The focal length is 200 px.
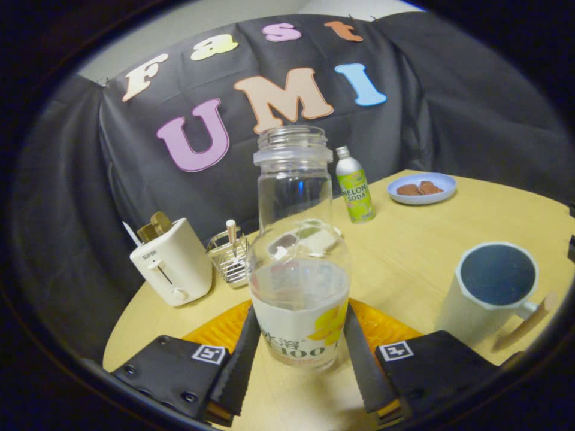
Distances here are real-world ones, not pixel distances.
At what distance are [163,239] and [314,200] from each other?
340mm

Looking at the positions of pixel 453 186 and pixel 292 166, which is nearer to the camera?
pixel 292 166

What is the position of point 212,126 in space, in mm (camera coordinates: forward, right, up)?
(659, -300, 404)

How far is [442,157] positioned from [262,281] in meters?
1.10

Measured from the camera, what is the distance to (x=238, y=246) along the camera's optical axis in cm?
37.5

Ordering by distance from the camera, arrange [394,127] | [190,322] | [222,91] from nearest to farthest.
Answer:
[190,322] < [222,91] < [394,127]

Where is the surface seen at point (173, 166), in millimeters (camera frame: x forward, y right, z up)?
(684, -470, 234)

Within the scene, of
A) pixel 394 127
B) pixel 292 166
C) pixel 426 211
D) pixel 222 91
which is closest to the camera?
pixel 292 166

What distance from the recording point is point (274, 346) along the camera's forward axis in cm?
10.4

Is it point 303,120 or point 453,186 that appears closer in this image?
point 453,186

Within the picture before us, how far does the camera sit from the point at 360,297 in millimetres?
219

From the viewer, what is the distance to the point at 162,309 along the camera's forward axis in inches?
13.35

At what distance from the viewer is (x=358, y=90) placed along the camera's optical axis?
26.12 inches

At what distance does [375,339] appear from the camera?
77mm

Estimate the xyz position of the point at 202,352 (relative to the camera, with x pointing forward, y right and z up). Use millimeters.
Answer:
(61, -41, -70)

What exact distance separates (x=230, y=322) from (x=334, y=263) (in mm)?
78

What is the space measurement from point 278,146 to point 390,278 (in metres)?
0.24

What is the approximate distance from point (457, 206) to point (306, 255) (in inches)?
16.98

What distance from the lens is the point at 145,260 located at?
0.30m

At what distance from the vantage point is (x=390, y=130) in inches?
27.92

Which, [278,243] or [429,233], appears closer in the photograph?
[278,243]

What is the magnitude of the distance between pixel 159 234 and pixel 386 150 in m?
0.89

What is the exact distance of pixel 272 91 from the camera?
0.64m
